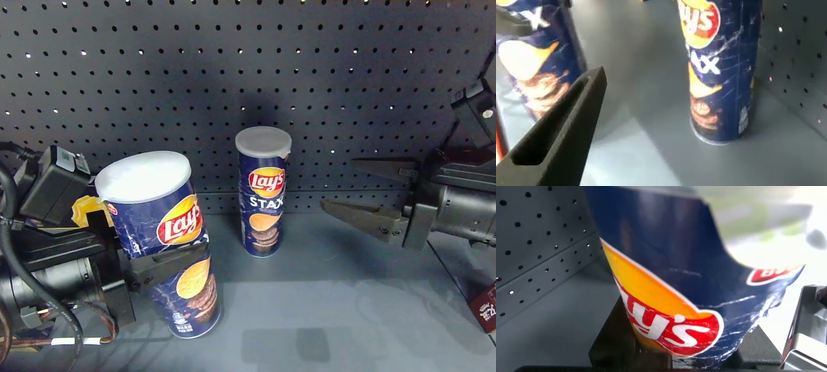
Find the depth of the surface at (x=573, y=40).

About 0.265 meters.

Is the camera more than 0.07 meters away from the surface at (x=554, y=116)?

Yes.

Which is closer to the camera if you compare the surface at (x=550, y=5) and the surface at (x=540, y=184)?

The surface at (x=540, y=184).

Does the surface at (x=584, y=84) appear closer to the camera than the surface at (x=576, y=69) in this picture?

Yes.

